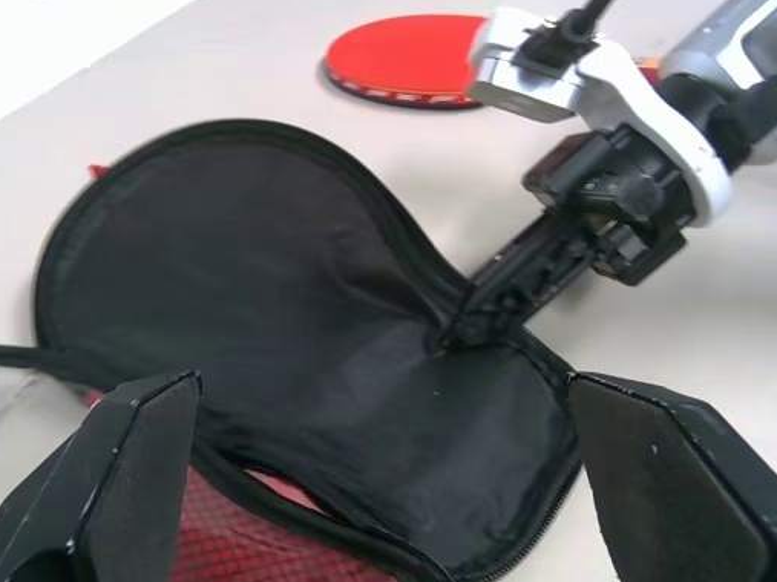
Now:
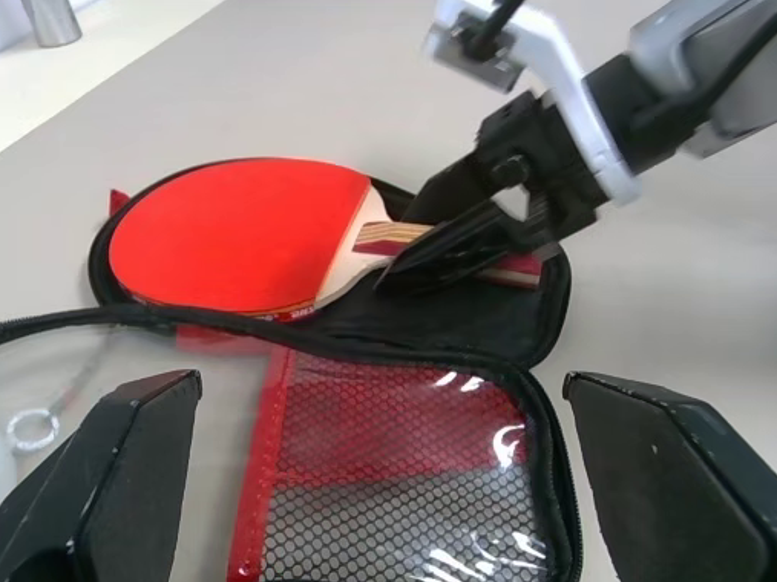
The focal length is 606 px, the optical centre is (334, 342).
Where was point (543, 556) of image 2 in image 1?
hidden
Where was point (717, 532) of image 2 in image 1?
on the gripper
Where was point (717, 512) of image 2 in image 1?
on the gripper
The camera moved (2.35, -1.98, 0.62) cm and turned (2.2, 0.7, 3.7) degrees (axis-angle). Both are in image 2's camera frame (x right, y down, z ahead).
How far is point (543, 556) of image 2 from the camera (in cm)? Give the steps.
Match in image 1: hidden, so can't triangulate
Depth ≈ 21.4 cm
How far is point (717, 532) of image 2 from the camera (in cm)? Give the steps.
Match in image 1: it moves with the camera, so can't triangulate
Depth ≈ 6.5 cm
